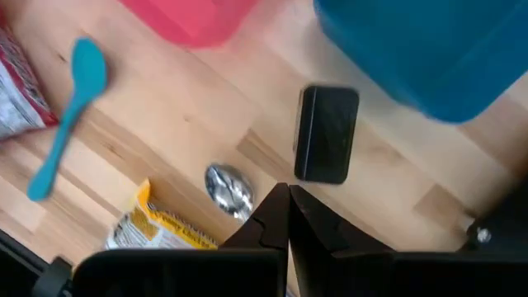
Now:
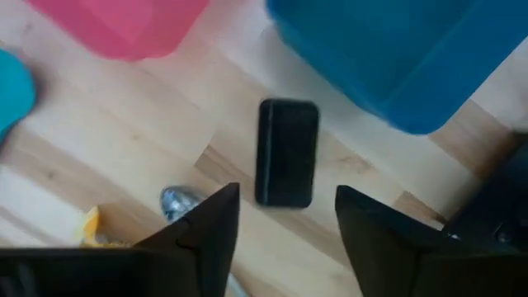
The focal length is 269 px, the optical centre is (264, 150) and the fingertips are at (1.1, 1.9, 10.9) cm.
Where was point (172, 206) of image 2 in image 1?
[215, 182]
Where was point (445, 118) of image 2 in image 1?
[477, 111]
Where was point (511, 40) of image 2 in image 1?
out of view
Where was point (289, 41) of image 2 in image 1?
[331, 35]
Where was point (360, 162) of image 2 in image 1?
[392, 153]
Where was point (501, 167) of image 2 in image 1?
out of view
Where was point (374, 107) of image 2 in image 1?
[411, 98]
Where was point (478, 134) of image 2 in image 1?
[512, 127]
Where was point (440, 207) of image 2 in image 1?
[472, 202]
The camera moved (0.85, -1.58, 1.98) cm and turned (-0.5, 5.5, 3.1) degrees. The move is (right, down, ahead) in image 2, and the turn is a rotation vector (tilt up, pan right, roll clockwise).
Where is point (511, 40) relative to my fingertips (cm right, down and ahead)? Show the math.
Same point in image 1: out of view, so can't triangulate
Depth by eye ≈ 14.6 cm
Right of the camera ≈ 13.6 cm
Down from the camera ≈ -6.0 cm
Offset = (right, down, depth) − fingertips = (13.6, -6.0, 14.6) − (1.1, 1.9, 10.9) = (12.5, -7.9, 3.7) cm
If I closed now, would that point be between the fingertips? no
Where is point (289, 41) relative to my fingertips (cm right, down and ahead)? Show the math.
Same point in image 1: (331, 35)
Lens distortion: small
Corrected for the turn = (331, 35) rotated by (0.5, -5.5, -3.1) degrees = (298, 32)
Shift in x = 298 − 289 = 9 px, too small to triangulate
Depth by eye ≈ 19.6 cm
Right of the camera = (x − centre x) × depth / focal length = (289 − 264) × 19.6 / 269 = 1.8 cm
Down from the camera = (y − centre y) × depth / focal length = (41 − 150) × 19.6 / 269 = -7.9 cm
Offset = (right, down, depth) − fingertips = (1.8, -7.9, 19.6) − (1.1, 1.9, 10.9) = (0.7, -9.8, 8.7) cm
If I closed now, would that point be between the fingertips? no
